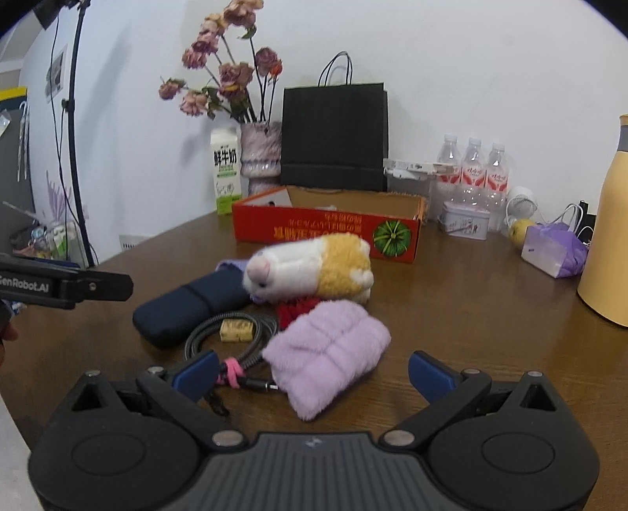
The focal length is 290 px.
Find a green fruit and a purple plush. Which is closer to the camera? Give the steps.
Green fruit: at (391, 236), depth ≈ 42.6 cm
Purple plush: at (336, 343), depth ≈ 18.9 cm
Depths: 18.9 < 42.6
Answer: purple plush
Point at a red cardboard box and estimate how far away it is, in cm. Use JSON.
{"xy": [286, 213], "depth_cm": 46.9}
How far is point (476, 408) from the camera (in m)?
0.073
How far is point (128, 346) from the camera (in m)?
0.253
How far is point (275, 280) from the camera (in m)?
0.248
